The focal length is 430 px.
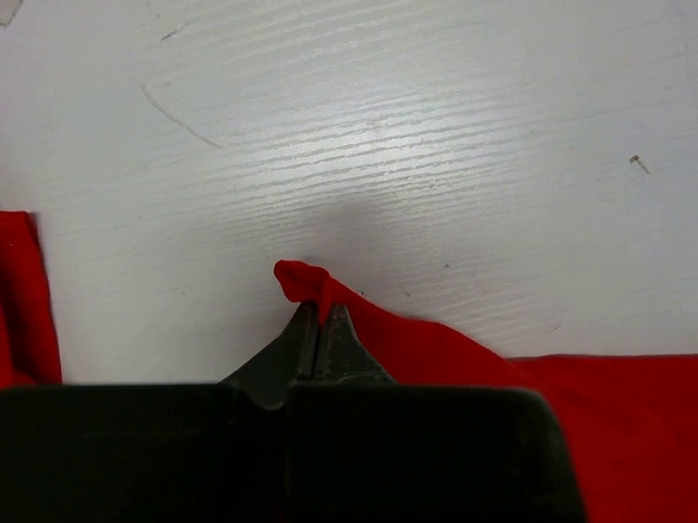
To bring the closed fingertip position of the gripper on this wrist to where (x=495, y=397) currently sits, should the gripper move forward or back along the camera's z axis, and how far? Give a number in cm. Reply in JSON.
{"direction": "back", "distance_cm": 11.5}

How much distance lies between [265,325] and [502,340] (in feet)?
0.34

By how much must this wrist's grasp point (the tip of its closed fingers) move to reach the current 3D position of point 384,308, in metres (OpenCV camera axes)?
(0.024, 0.002, 0.033)

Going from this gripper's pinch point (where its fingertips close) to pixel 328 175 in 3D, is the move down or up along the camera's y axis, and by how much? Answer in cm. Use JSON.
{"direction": "up", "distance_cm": 5.4}

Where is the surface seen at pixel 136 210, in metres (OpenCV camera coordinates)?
(-0.086, -0.023, 0.179)

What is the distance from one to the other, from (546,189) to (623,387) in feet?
0.30

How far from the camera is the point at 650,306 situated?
182 millimetres

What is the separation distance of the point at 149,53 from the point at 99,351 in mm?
128

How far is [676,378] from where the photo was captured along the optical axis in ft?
0.59

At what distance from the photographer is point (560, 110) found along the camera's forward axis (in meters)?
0.17

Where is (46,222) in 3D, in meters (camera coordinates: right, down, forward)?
(-0.125, -0.018, 0.180)

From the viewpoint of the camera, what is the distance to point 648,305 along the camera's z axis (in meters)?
0.18

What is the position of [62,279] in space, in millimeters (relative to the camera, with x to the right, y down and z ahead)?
(-120, 6, 183)

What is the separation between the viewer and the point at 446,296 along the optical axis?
0.18m

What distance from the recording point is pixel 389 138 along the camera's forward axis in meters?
0.17

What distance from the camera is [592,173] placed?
17.4 cm

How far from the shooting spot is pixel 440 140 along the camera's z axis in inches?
6.82

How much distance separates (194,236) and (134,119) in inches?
2.10

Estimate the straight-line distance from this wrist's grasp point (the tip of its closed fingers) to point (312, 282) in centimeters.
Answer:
2.9

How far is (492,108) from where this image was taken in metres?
0.17

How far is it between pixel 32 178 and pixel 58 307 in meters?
0.06

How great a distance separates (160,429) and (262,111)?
0.524 feet
